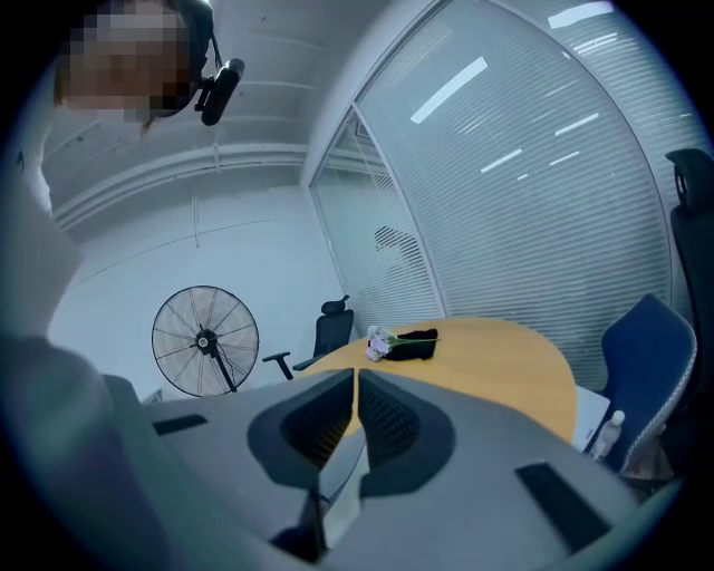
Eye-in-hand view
### Measured from the camera, is point (452, 284) farther than point (243, 243)? (yes/no)
No.

### What depth does the camera see point (249, 364) at (metres)?
1.03 meters.

### Is the distance from the camera to point (338, 141) smaller than the distance from the camera to point (252, 178)? (yes/no)
Yes.

### I'd like the distance from the camera to point (264, 373). (Unit: metres)
1.44 meters.

### Camera distance of point (308, 250) (metres)?
1.89 meters.

### Taking depth into account, what's the distance between point (308, 250) and point (243, 243) (metres)?
0.73 meters.

